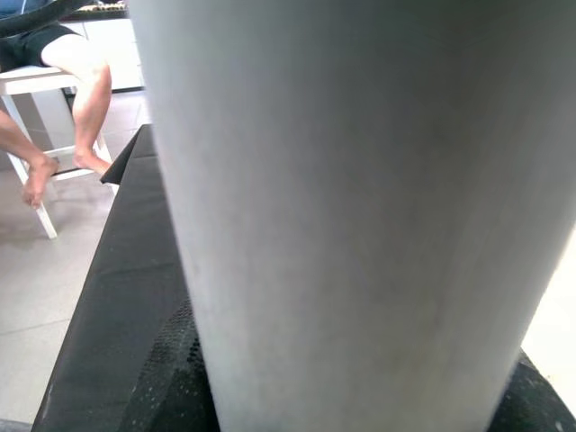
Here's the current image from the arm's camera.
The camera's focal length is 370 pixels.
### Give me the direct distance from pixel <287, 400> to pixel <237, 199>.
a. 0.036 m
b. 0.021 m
a

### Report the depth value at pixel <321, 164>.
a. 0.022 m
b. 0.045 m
b

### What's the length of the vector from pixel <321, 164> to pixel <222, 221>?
0.017 m.

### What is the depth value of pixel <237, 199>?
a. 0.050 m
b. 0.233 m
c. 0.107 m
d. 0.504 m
a

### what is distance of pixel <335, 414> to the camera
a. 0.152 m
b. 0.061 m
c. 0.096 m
b

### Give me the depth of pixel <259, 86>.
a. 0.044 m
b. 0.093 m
a

